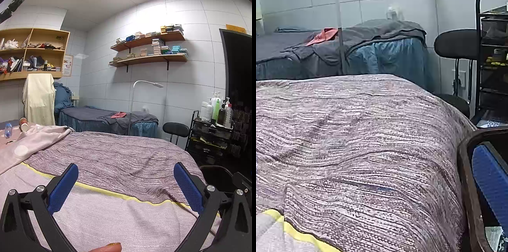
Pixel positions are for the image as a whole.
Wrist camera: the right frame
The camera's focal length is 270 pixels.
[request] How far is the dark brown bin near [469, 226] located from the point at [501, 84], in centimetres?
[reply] 60.6 cm.
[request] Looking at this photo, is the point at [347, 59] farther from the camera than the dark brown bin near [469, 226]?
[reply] Yes.
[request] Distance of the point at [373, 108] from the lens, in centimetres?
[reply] 44.1 cm.
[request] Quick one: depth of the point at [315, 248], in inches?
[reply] 7.7 in.
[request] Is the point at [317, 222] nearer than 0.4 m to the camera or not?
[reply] Yes.
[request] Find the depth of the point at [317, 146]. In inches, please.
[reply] 16.7 in.
